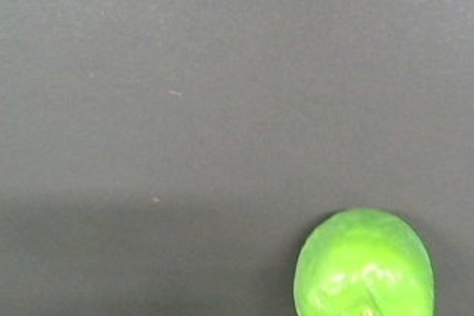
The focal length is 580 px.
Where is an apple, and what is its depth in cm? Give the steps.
Position in the image: (364, 288)
Opposite edges: (294, 288), (434, 288)
Apparent size = 434 - 294 = 140 px
Real size ≈ 6.6 cm
Depth = focal length * real size / apparent size = 580 * 6.6 / 140 = 27.3 cm
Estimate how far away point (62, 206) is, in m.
0.33
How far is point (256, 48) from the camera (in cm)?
32.1
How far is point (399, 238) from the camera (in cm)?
27.4
